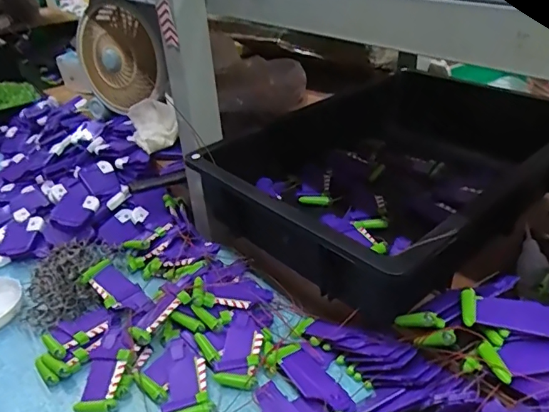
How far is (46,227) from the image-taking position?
2.252 ft

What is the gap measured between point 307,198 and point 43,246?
0.368m

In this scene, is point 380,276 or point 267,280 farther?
point 267,280

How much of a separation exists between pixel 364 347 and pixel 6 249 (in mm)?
519

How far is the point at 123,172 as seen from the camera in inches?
30.21

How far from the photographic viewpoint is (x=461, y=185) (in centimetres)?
63.2

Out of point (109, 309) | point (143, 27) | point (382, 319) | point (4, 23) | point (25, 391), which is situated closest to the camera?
point (382, 319)

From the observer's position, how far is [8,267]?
67.6 cm

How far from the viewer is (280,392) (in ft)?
1.524

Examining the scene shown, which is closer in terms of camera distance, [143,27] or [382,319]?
[382,319]

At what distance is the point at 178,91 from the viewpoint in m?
0.568

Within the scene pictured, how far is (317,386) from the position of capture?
0.460m

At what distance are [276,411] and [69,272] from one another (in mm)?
299

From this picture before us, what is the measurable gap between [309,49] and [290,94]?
332 millimetres

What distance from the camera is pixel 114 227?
704mm

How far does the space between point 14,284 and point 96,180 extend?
0.703ft

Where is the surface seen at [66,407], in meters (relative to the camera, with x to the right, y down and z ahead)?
(-0.205, 0.198, 0.481)

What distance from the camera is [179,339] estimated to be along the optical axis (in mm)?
521

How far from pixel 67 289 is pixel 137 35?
1.588 ft

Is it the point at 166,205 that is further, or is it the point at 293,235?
the point at 166,205

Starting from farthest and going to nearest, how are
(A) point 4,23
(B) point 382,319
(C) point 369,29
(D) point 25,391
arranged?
(A) point 4,23 > (C) point 369,29 > (D) point 25,391 > (B) point 382,319

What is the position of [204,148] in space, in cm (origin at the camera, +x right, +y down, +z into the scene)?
(-8.5, -6.9, 59.2)

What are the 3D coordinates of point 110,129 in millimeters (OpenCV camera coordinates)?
(-289, -135, 862)
